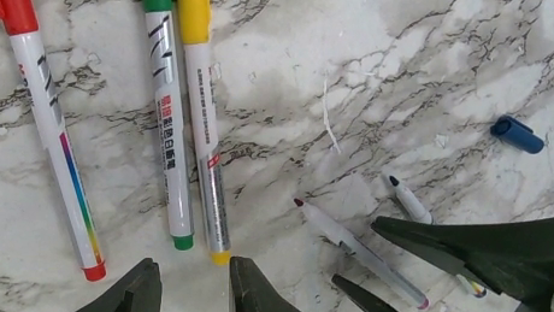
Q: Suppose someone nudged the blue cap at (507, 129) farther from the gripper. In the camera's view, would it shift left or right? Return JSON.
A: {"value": "right"}
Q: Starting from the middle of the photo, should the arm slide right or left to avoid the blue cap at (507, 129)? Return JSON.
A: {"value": "left"}
